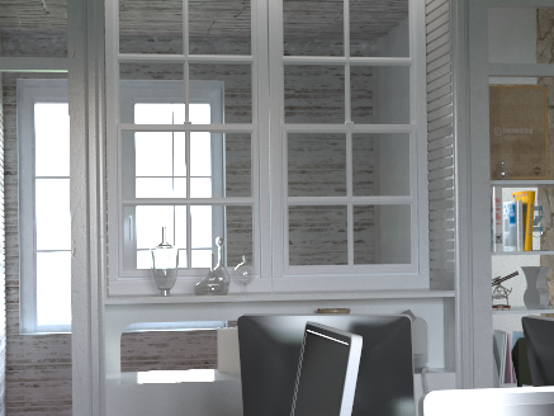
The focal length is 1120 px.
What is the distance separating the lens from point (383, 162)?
5.15 meters

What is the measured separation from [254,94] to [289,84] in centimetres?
17

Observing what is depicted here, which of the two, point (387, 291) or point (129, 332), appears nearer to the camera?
point (387, 291)

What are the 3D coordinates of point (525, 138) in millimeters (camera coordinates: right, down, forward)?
(1109, -307, 5038)

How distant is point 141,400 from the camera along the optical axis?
456 cm

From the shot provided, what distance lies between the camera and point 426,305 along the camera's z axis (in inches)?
196

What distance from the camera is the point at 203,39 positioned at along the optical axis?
5024 millimetres

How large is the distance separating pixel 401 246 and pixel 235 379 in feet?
3.44

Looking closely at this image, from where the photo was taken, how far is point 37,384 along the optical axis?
8.16m

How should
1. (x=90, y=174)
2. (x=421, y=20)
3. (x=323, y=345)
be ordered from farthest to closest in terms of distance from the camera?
(x=421, y=20) > (x=90, y=174) > (x=323, y=345)

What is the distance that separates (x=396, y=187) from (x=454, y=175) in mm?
395

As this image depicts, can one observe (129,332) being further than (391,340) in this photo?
Yes

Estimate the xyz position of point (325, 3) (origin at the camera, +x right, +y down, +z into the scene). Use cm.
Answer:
(22, -93, 513)

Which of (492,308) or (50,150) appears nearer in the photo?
(492,308)

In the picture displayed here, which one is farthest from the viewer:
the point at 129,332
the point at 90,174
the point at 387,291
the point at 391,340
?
the point at 129,332

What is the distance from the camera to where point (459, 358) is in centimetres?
480

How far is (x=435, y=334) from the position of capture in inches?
196

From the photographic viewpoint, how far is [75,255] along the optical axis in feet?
14.9

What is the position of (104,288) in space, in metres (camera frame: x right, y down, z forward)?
(-0.70, 0.33, 4.56)

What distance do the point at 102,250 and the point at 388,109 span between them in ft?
4.92

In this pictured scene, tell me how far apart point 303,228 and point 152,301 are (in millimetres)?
846

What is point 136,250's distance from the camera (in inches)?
194

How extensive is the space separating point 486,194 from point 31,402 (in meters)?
4.51
